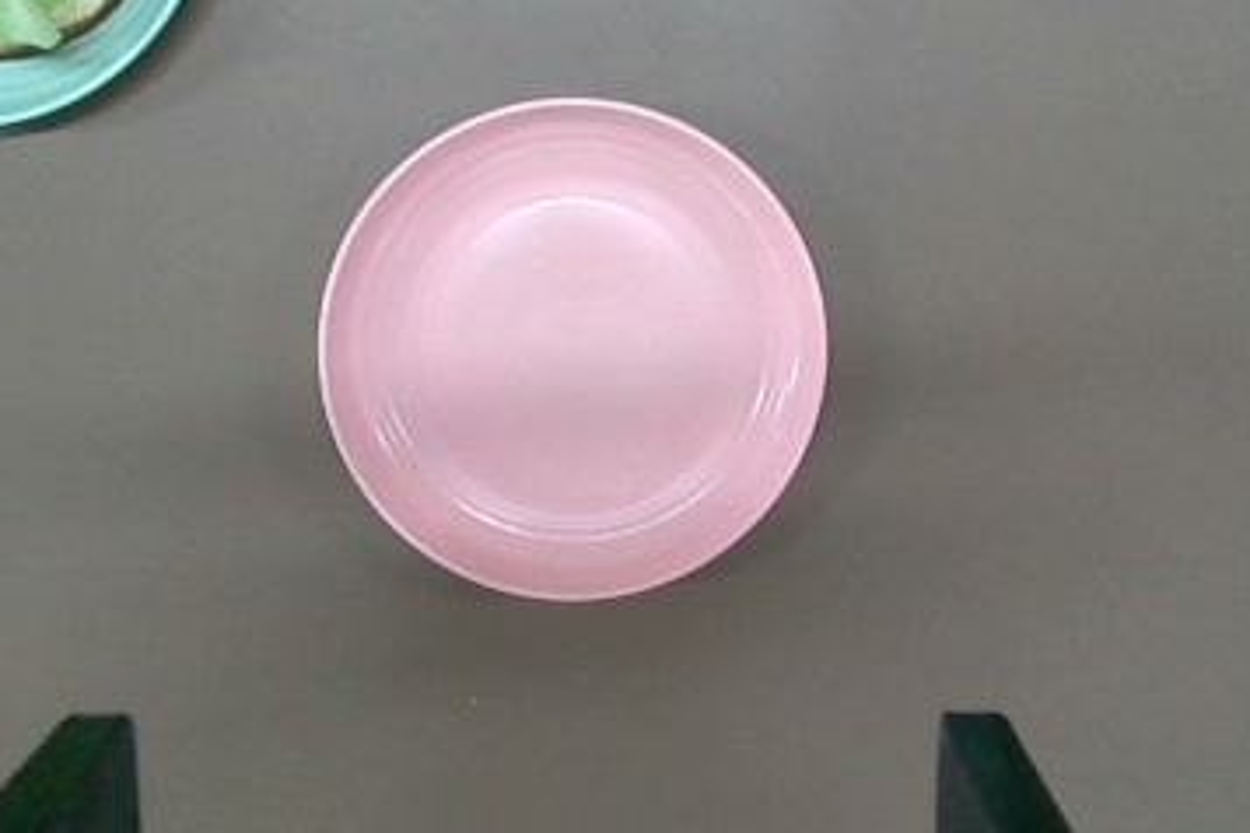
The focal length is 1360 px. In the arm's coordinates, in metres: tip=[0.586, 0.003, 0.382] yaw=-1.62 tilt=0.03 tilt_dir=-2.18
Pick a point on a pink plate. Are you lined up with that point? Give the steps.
Pink plate: pixel (572, 320)
Spot straight below the gripper: (579, 288)
Offset right in the image: about -0.003 m
Offset up in the image: about -0.013 m
Image right, in the arm's axes = (cos(yaw), sin(yaw)) = (cos(-1.62), sin(-1.62)) = (-0.049, -0.999)
Image up, in the arm's axes = (-sin(yaw), cos(yaw)) = (0.999, -0.049)
Move = offset right * image right + offset up * image up = -0.003 * (-0.049, -0.999) + (-0.013) * (0.999, -0.049) = (-0.013, 0.004) m
New position = tip + move = (0.586, 0.003) + (-0.013, 0.004) = (0.573, 0.007) m
Distance to move = sqrt((-0.013)^2 + 0.004^2) = 0.014 m
Lined up (within 0.02 m)? 0.014 < 0.02, so yes
